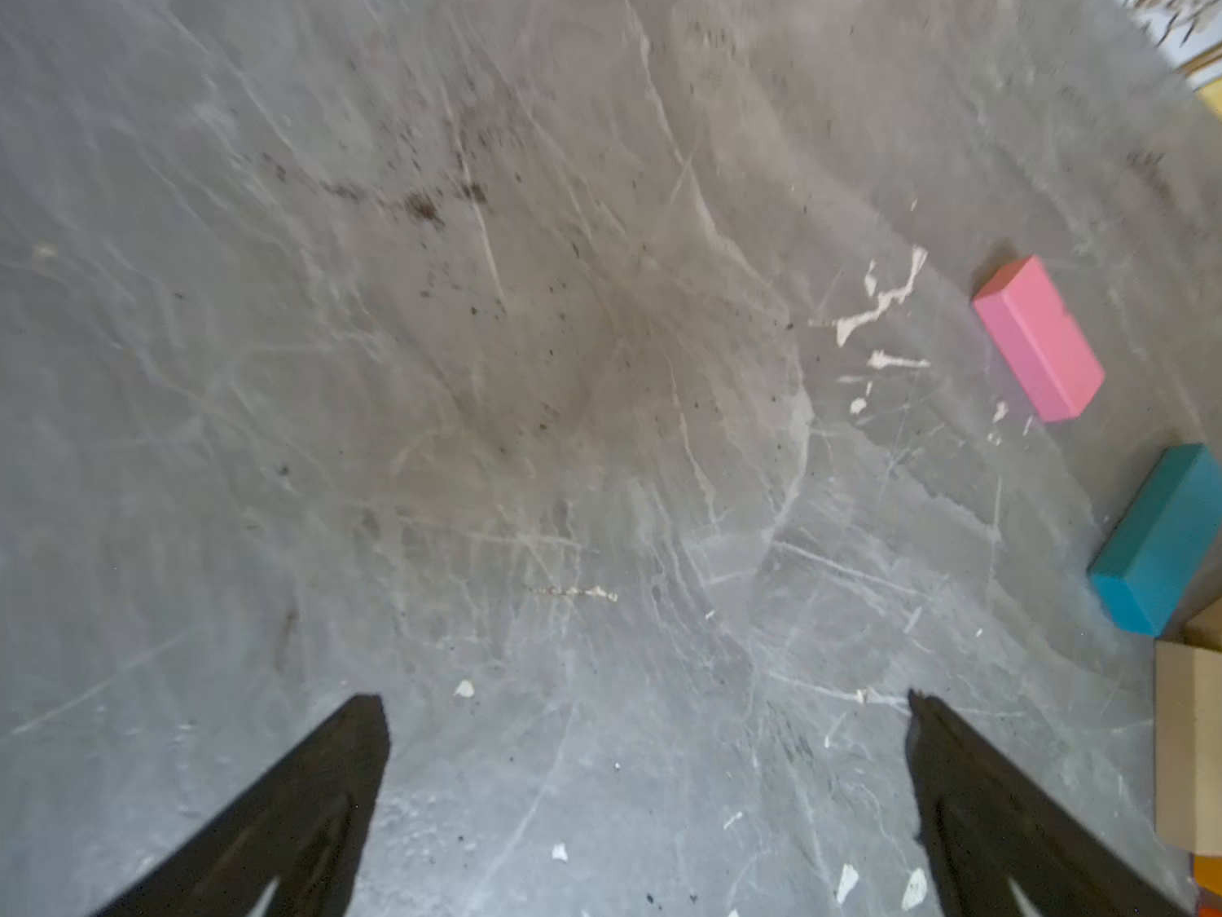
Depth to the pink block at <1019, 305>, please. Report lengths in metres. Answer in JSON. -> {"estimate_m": 0.220}
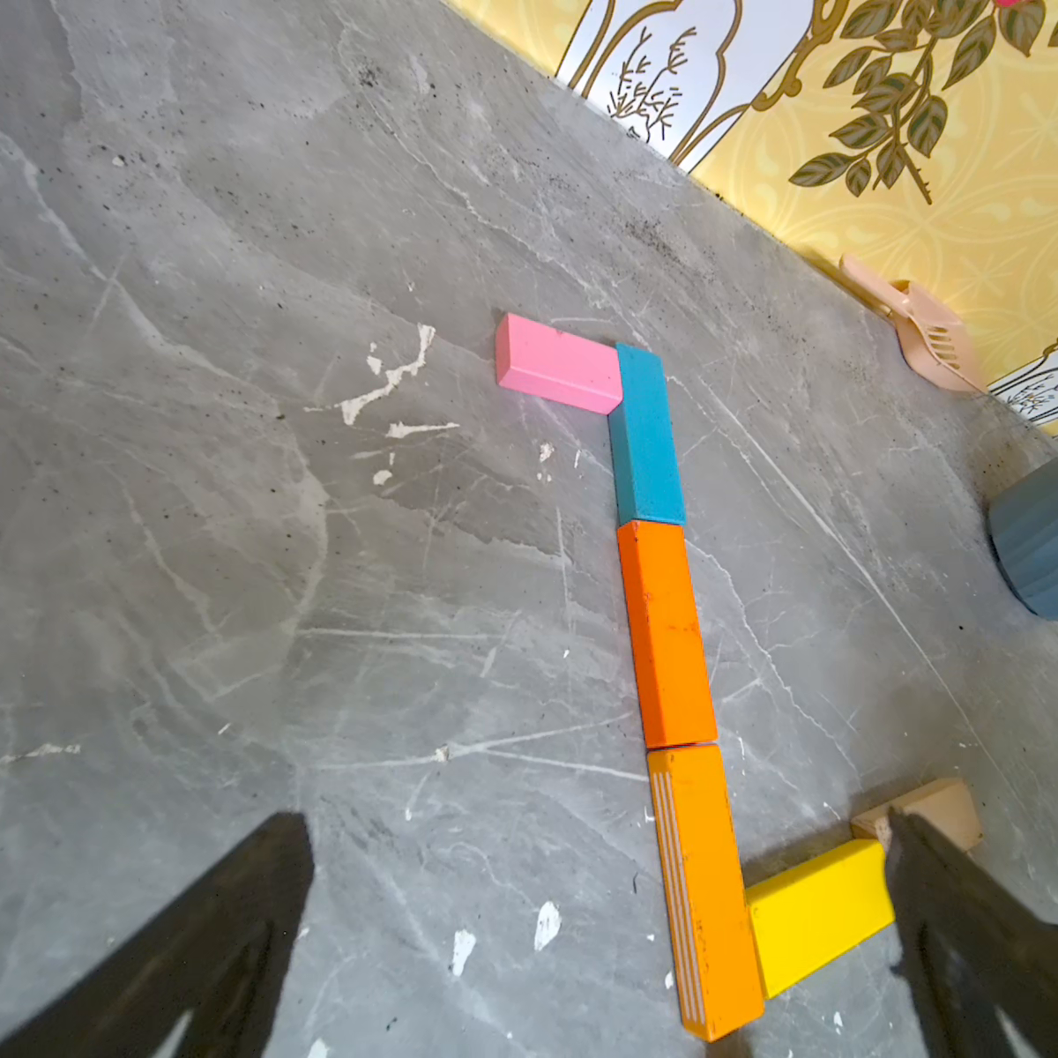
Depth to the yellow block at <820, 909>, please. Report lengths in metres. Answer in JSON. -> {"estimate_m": 0.242}
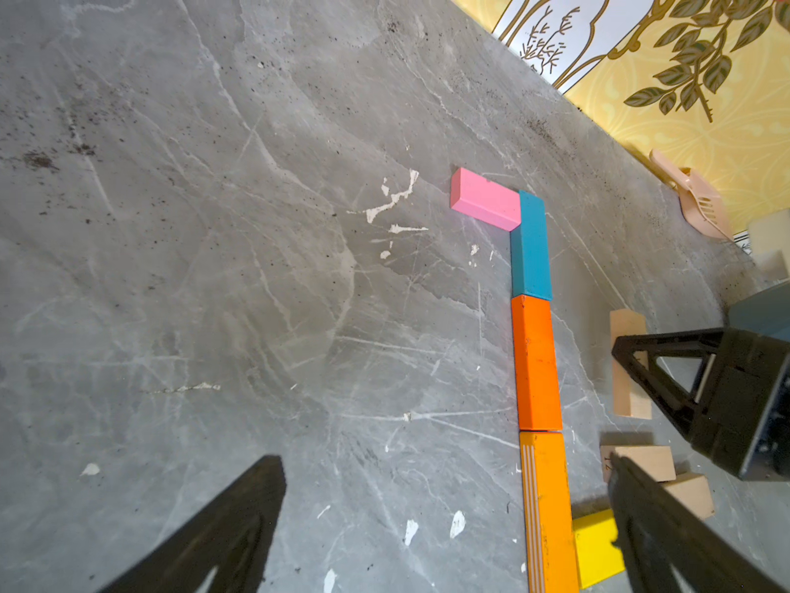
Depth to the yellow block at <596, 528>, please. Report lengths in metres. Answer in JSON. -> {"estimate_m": 0.222}
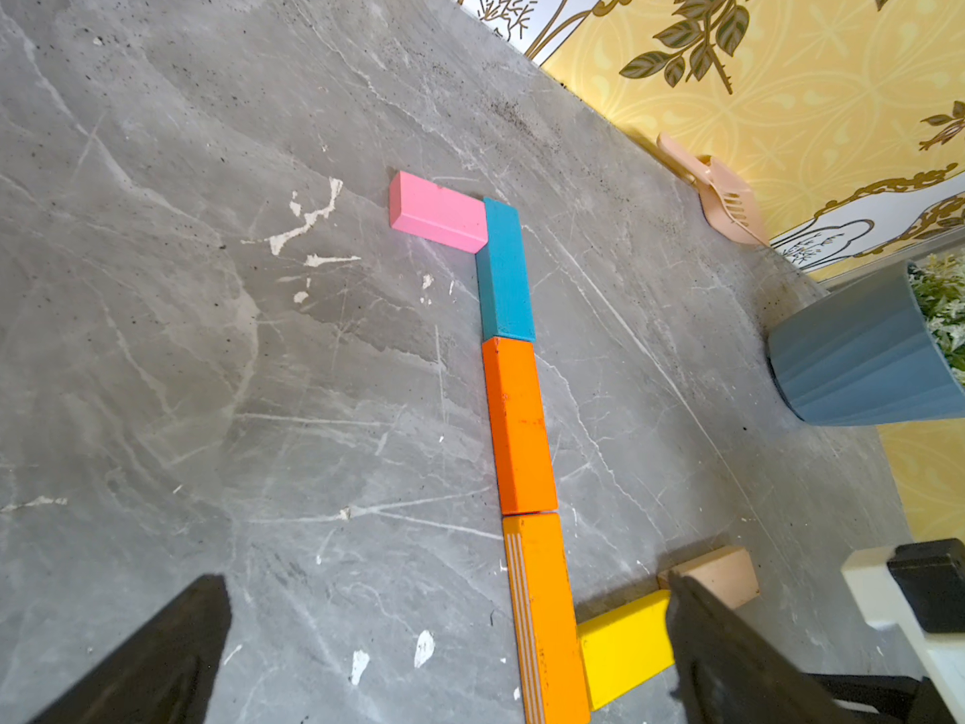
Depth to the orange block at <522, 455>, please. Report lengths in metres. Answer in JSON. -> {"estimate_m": 0.238}
